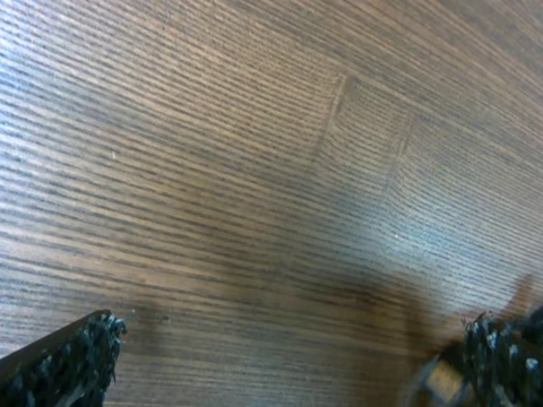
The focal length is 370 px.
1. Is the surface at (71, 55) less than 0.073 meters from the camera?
no
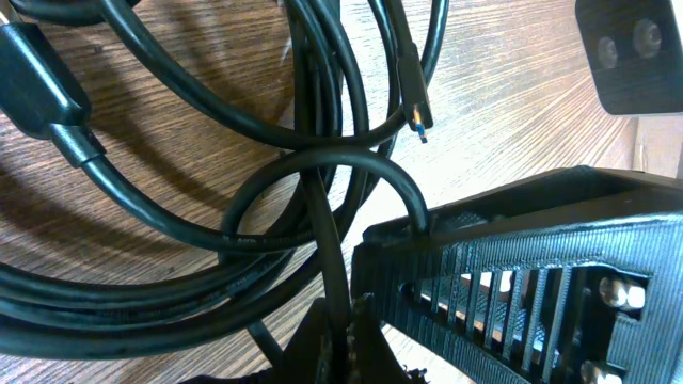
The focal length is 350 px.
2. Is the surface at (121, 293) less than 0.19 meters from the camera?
yes
